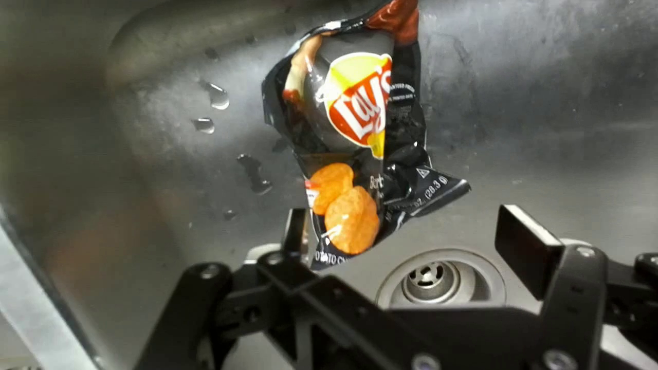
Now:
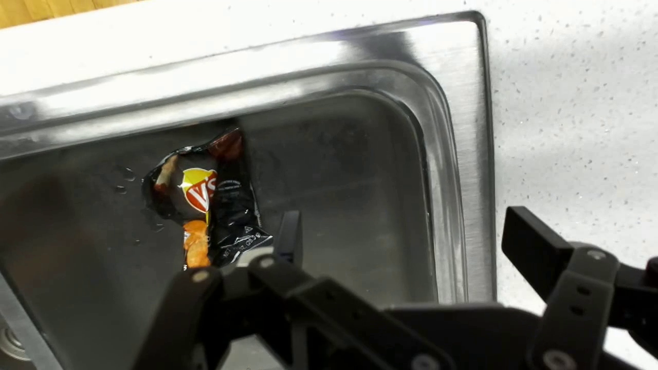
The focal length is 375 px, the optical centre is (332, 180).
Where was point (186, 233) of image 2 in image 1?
[316, 190]
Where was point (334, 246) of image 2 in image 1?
[537, 201]
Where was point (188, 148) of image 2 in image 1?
[334, 24]
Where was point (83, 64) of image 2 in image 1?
out of view
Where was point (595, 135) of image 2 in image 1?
out of view
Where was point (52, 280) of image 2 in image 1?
[113, 274]
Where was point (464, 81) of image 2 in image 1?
out of view
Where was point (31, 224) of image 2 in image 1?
[70, 165]
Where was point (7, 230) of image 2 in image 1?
[26, 167]
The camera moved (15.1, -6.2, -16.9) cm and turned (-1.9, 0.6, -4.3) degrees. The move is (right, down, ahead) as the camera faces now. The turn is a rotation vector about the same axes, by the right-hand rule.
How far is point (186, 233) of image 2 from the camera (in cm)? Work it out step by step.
Match in image 1: (316, 190)
Lens distortion: small
With the camera's turn undone = (316, 190) rotated by (1.9, -0.6, 4.3) degrees = (312, 176)
Shift in x = 312 - 186 = 126 px
Pixels from centre = 312 - 332 = -20 px
Depth = (focal length · move right - pixels from centre · move ahead) / shift = (375 · 15.1 - (-20) · (-16.9)) / 126 = (5662.5 - 338) / 126 = 5324.5 / 126 = 42.3 cm
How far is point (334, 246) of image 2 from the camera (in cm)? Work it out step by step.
Match in image 1: (537, 201)
Lens distortion: small
With the camera's turn undone = (537, 201) rotated by (1.9, -0.6, 4.3) degrees = (530, 204)
Shift in x = 530 - 334 = 196 px
Pixels from centre = 530 - 332 = 198 px
Depth = (focal length · move right - pixels from centre · move ahead) / shift = (375 · 15.1 - 198 · (-16.9)) / 196 = (5662.5 - (-3346.2)) / 196 = 9008.7 / 196 = 46.0 cm
